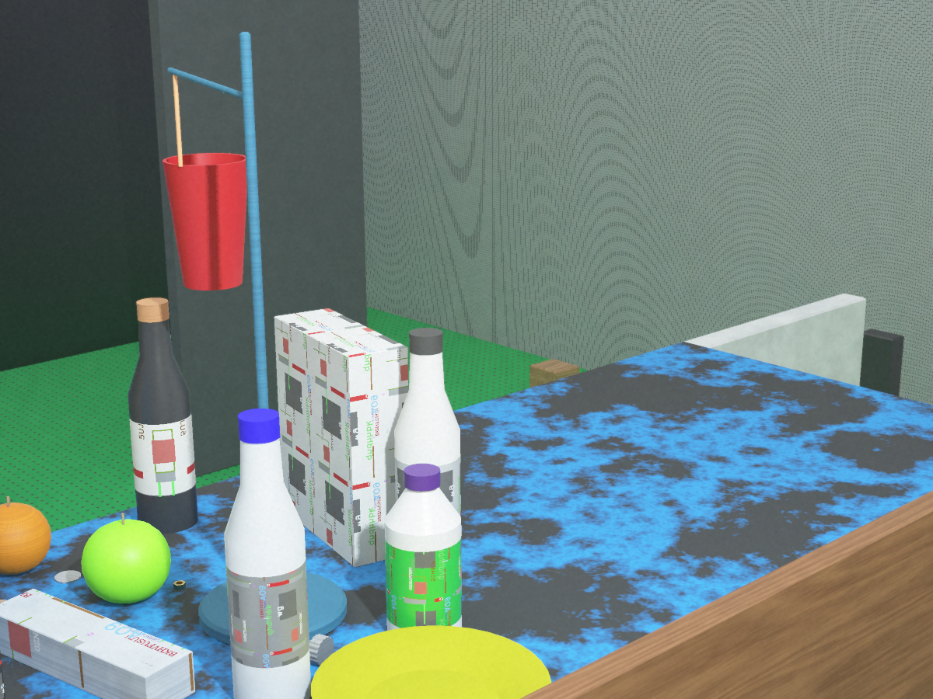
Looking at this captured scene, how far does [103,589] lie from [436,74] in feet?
12.95

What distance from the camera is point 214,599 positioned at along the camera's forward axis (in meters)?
1.20

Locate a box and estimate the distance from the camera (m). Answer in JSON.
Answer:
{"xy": [340, 427], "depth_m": 1.275}

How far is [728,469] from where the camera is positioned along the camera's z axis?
1531 mm

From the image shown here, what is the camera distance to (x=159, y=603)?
1226 mm

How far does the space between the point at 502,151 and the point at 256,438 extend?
386.5 cm

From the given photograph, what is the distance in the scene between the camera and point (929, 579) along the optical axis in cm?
98.4

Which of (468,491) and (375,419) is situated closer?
(375,419)

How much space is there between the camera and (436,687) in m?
1.08

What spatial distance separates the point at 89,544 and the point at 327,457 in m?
0.23

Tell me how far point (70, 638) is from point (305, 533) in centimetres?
32.3

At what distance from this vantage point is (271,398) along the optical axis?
387.8cm

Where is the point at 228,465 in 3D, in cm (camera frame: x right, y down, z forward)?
(-65.9, 32.2, 382.5)

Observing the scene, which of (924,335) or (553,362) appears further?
(553,362)

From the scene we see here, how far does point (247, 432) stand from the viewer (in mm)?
1001

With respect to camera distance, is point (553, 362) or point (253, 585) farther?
point (553, 362)

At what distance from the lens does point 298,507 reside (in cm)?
139.2

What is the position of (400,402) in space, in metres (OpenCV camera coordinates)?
(-0.061, 0.049, 1.277)
